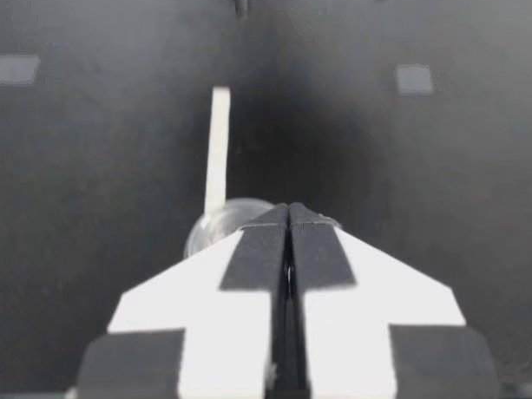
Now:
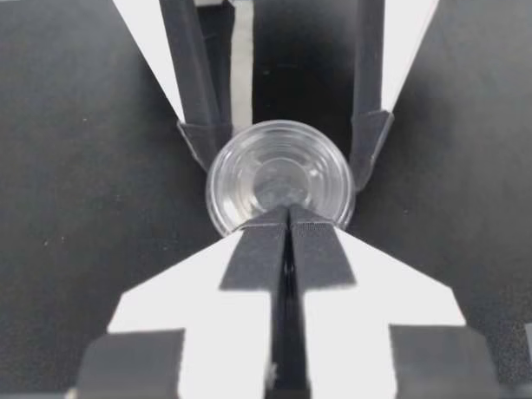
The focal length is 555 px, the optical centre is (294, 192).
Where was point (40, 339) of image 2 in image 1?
[36, 373]
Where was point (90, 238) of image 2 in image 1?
[84, 287]
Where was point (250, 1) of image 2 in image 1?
[227, 90]
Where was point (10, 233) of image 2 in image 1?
[15, 281]
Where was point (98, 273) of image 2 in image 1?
[89, 317]
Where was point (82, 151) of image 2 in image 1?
[80, 212]
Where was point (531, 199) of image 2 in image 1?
[451, 264]
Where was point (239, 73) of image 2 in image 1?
[216, 151]
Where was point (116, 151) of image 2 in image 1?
[109, 213]
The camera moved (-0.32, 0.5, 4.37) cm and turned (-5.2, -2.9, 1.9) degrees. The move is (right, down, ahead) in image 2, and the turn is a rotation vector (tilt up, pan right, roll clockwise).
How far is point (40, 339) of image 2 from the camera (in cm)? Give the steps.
Match in image 1: (36, 373)
Lens distortion: small
With the camera's turn undone = (36, 373) rotated by (5.2, 2.9, -1.9) degrees = (80, 323)
Disparity in x = 80 - 40 = 40 px
Pixels from centre = 80 - 294 = -214 px
Depth = (focal length * move right - pixels from centre * move ahead) / disparity = (555 * (-0.32) - (-214) * 4.37) / 40 = (-177.6 - (-935.18)) / 40 = 757.58 / 40 = 18.9 cm
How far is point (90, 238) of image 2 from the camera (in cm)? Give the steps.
Match in image 1: (84, 287)
Lens distortion: small
With the camera's turn undone = (84, 287) rotated by (5.2, 2.9, -1.9) degrees = (120, 241)
Disparity in x = 120 - 90 = 30 px
Pixels from centre = 120 - 294 = -174 px
Depth = (focal length * move right - pixels from centre * move ahead) / disparity = (555 * (-0.32) - (-174) * 4.37) / 30 = (-177.6 - (-760.38)) / 30 = 582.78 / 30 = 19.4 cm
